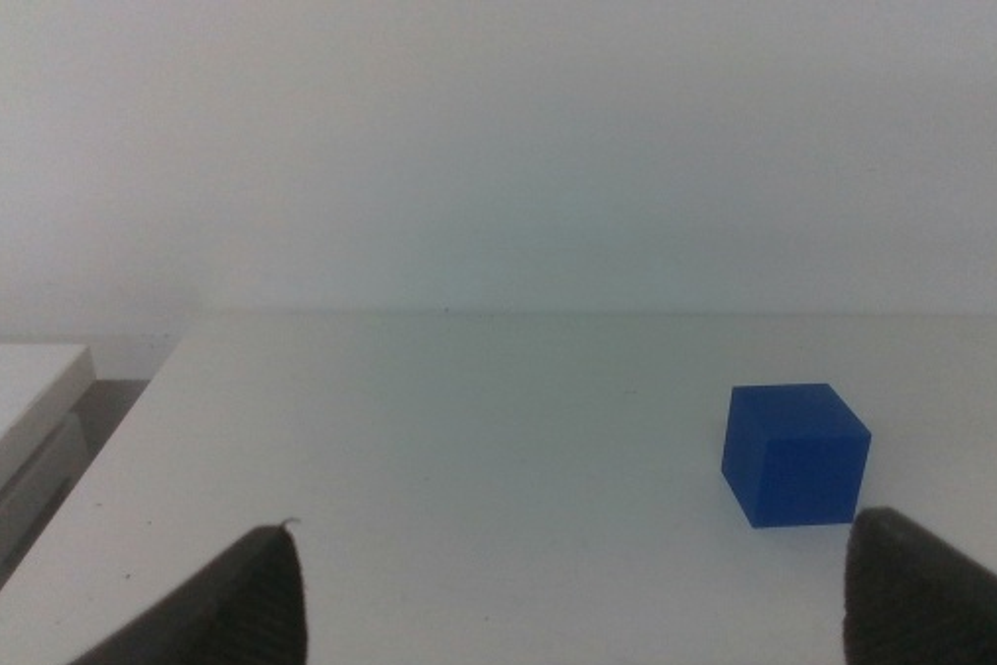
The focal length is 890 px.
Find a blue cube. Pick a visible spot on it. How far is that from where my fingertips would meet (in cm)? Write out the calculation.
Where the fingertips would meet: pixel (573, 586), depth: about 11.9 cm
Blue cube: pixel (795, 441), depth: about 40.7 cm
Forward = object depth - fingertip depth = 40.7 - 11.9 = 28.8 cm
Right of the fingertips: about 11.1 cm
Down from the fingertips: about 0.9 cm
Straight-line distance = sqrt(forward^2 + right^2 + down^2) = sqrt(28.8^2 + 11.1^2 + 0.9^2) = 30.9 cm
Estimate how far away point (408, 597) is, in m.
0.383
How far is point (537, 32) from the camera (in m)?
0.559
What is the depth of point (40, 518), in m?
0.510
